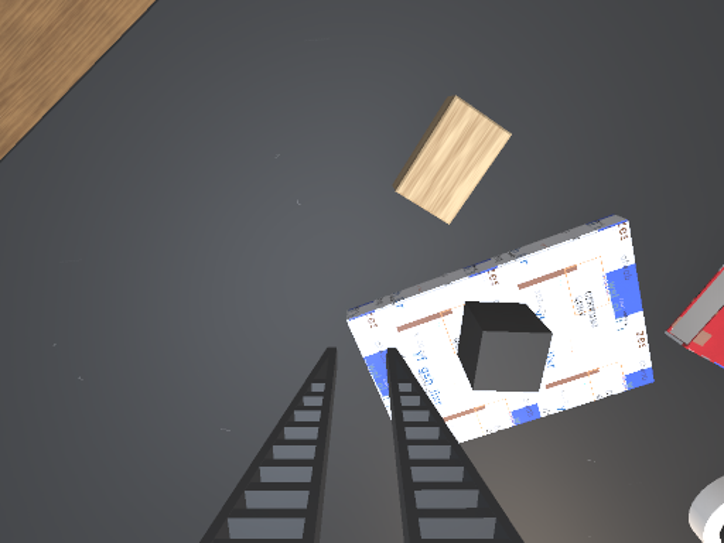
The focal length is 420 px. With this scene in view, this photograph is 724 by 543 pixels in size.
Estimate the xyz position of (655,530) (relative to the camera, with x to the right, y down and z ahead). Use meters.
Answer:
(0.266, 0.235, 0.378)

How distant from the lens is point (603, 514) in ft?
1.210

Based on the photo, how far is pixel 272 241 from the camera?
27.3cm

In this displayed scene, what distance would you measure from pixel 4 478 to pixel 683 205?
54.7 centimetres

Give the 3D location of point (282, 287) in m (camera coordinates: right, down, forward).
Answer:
(-0.055, 0.011, 0.285)

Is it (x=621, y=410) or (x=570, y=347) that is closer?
(x=570, y=347)

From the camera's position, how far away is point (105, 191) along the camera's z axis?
10.22 inches

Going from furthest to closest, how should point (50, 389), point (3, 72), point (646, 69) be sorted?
point (3, 72) → point (50, 389) → point (646, 69)

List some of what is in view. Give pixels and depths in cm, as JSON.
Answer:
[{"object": "cube", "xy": [502, 347], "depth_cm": 24.0}, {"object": "book", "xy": [552, 284], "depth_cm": 27.2}, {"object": "block", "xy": [450, 159], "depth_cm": 23.3}]

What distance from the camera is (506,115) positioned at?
0.249 m

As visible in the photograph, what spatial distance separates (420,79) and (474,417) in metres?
0.235

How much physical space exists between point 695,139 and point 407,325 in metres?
0.211

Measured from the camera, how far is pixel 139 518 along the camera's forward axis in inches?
14.10

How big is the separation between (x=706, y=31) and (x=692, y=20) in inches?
0.44

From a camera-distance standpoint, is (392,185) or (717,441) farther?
(717,441)

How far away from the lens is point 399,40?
0.234 meters

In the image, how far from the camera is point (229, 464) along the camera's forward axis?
339 millimetres

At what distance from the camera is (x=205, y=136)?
0.818ft
